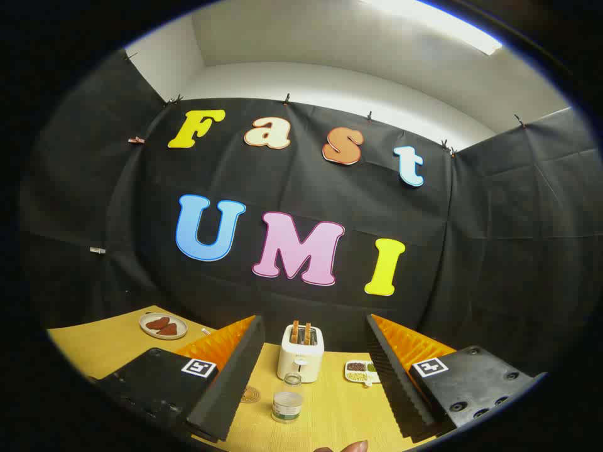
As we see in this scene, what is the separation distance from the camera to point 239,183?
0.869 m

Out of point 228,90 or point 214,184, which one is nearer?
point 214,184

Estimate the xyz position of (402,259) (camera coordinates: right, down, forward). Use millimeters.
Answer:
(453, 172, 839)

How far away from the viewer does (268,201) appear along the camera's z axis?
0.856 m

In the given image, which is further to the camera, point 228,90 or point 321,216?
point 228,90

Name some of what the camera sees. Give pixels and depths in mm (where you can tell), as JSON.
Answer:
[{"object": "bottle", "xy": [286, 402]}, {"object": "white toaster", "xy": [299, 352], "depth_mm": 436}, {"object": "long ceiling lamp", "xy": [433, 22]}, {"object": "table", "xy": [97, 348]}, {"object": "small divided dish", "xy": [360, 371], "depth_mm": 478}, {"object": "round plate", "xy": [163, 326], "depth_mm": 565}]

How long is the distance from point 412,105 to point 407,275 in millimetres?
1508

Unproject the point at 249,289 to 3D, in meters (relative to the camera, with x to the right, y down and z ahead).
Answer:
(-0.214, 0.290, 0.780)

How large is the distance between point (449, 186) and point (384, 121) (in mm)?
624

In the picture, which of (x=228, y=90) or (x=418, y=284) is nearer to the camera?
(x=418, y=284)

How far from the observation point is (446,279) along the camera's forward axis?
2.593 ft

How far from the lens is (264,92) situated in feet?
3.641

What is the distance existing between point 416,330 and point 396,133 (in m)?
1.251

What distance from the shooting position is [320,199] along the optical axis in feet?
2.858

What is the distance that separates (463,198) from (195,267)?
4.602 feet

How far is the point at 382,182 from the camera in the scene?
91.4cm

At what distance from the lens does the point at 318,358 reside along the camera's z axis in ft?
1.409

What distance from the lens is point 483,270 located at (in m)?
0.629
